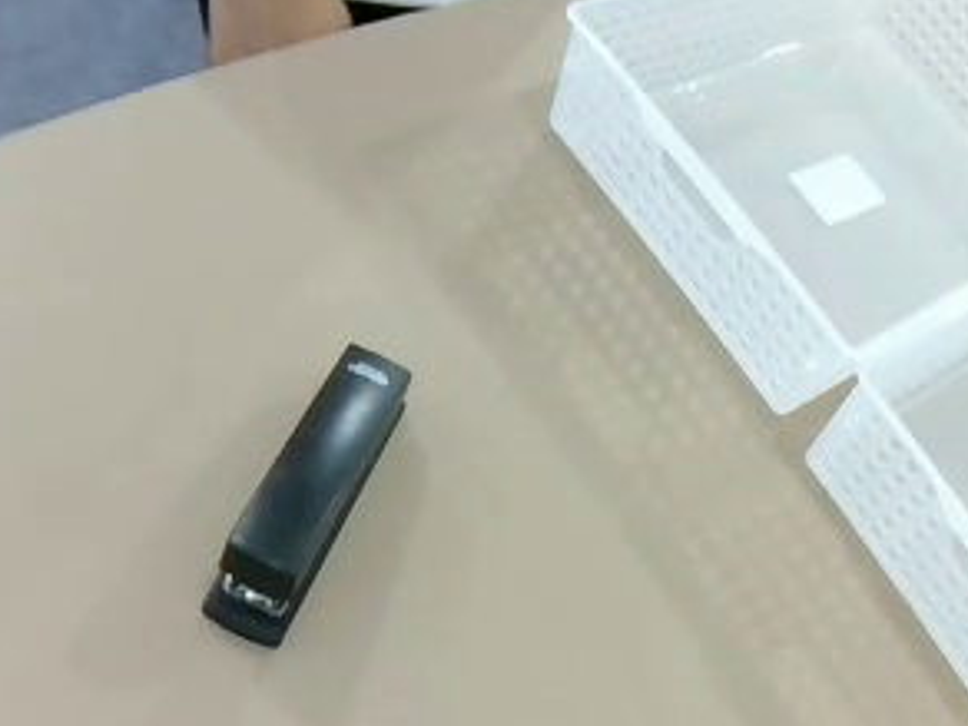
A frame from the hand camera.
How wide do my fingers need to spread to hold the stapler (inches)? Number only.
1.3

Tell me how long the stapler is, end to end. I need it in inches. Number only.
4.7

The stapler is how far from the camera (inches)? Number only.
16.5

